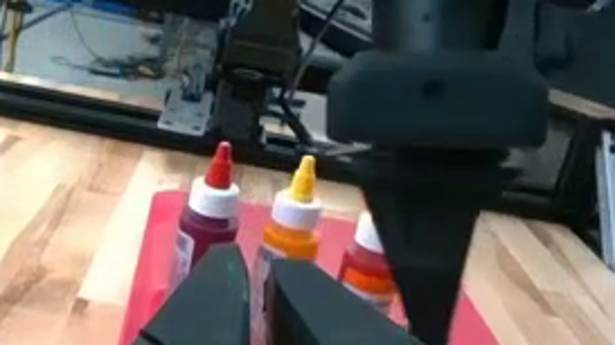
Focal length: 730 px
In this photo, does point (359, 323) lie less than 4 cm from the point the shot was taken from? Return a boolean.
false

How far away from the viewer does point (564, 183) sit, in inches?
32.0 in

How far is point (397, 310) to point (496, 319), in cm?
13.7 cm

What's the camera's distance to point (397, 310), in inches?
18.1 in

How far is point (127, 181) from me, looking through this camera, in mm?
633 mm

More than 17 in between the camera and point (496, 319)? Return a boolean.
true

